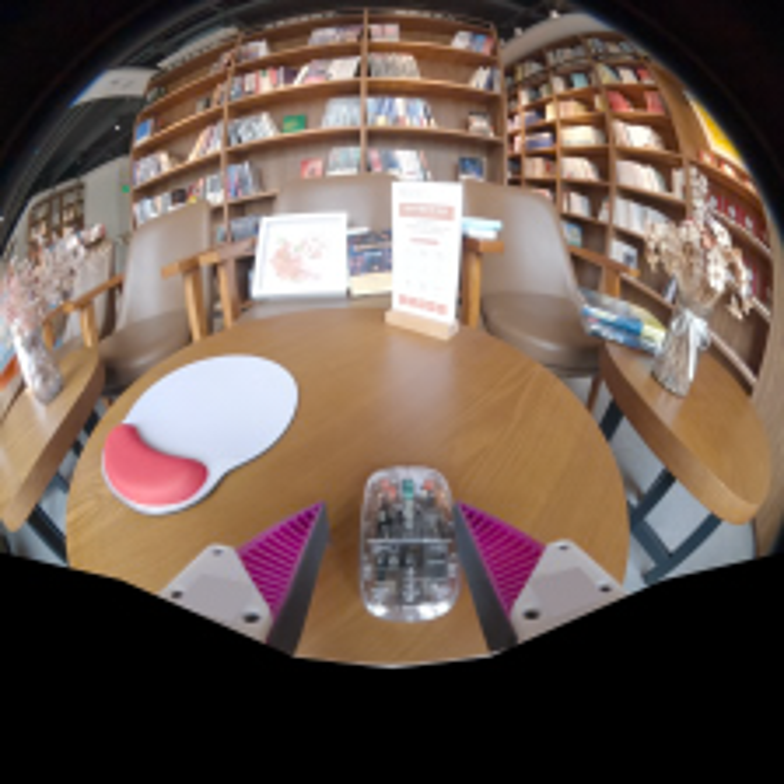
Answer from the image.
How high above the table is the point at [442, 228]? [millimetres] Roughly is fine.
154 mm.
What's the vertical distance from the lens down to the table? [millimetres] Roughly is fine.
196 mm.
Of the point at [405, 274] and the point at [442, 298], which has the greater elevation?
The point at [405, 274].
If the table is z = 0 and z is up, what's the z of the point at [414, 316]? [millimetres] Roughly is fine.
18 mm.
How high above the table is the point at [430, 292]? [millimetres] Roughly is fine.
59 mm.
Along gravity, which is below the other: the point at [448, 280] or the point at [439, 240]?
The point at [448, 280].
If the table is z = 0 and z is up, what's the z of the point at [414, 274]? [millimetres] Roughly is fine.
81 mm.
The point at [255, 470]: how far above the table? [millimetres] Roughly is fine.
0 mm.
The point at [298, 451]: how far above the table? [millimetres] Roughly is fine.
0 mm.
